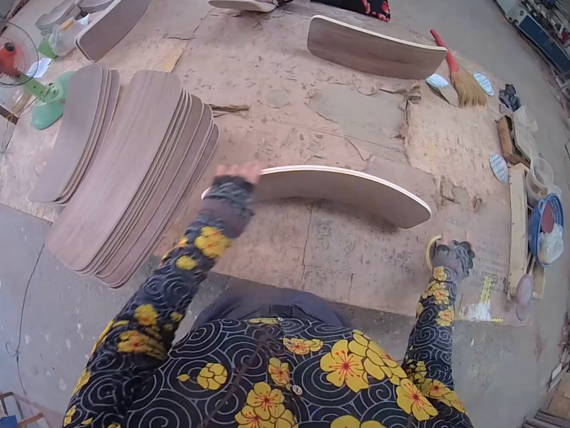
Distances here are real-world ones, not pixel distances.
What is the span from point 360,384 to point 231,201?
0.36 m

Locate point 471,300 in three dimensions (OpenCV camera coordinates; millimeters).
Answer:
(620, 263, 682)

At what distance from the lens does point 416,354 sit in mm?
402

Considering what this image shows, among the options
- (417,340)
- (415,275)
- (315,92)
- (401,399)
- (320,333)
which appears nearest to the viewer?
(401,399)

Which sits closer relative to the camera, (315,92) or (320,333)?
(320,333)

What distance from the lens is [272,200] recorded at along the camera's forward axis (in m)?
0.70

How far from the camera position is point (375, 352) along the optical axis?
0.28 m

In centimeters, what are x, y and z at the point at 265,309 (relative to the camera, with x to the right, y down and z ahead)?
(-3.1, 15.7, 42.0)

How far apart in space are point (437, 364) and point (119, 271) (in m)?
0.71

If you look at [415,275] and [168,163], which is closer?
[168,163]

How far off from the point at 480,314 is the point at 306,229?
2.206ft

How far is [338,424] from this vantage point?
0.18m

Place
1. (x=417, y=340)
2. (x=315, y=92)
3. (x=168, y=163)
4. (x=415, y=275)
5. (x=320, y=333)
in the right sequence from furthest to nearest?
(x=315, y=92)
(x=415, y=275)
(x=168, y=163)
(x=417, y=340)
(x=320, y=333)

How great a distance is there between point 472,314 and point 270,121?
34.75 inches

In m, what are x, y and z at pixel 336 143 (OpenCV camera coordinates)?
(0.154, -0.208, 0.757)

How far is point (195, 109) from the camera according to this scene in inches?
24.09

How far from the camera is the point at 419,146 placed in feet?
2.56

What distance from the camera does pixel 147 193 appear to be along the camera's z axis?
23.04 inches

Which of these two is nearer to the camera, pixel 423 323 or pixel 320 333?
pixel 320 333

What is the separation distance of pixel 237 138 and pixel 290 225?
0.29 meters

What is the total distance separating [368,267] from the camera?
0.68m

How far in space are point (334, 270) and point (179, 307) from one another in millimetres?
416

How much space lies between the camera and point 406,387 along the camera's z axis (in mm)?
231
